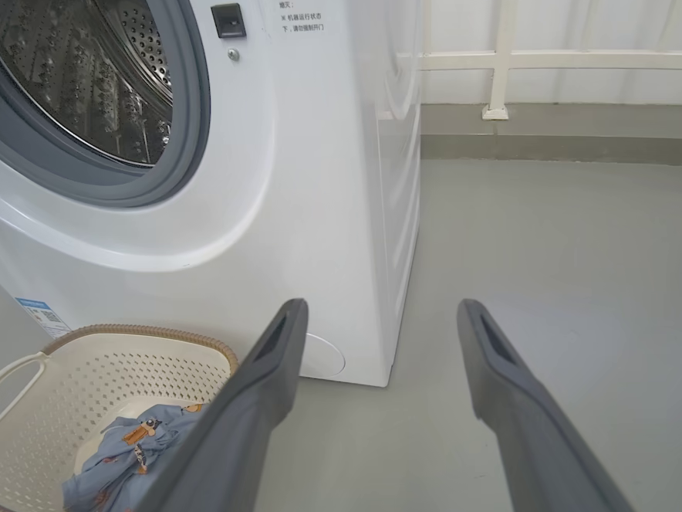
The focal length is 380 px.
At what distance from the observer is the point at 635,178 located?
0.812 meters

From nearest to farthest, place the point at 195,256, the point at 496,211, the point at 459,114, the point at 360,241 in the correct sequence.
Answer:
the point at 360,241
the point at 195,256
the point at 496,211
the point at 459,114

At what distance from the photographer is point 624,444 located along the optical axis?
1.332 feet

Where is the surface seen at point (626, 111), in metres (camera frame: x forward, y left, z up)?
(0.925, -0.746, 0.377)

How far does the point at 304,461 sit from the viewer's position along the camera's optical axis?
45.2 cm

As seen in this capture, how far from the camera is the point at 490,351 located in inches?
3.21

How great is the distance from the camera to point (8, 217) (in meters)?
0.450

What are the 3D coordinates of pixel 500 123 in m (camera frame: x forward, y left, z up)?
(0.949, -0.410, 0.342)

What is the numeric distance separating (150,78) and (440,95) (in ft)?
2.415

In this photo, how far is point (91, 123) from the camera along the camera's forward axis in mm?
495

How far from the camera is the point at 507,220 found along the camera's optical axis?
0.756 metres

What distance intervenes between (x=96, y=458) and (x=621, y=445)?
1.837ft

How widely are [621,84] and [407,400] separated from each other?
3.334 ft

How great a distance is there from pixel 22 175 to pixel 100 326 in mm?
193

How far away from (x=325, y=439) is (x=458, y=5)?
94.7 centimetres

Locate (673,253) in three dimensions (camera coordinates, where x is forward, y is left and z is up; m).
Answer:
(0.618, -0.583, 0.004)

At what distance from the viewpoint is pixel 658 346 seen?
1.608ft

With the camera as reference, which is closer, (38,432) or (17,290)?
(38,432)

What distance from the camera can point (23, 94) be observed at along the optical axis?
0.433 m

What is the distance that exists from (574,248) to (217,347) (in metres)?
0.619

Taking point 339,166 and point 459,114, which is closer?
point 339,166

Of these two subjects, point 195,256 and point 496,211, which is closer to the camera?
point 195,256

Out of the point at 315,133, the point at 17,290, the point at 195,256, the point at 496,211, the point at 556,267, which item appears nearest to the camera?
the point at 315,133
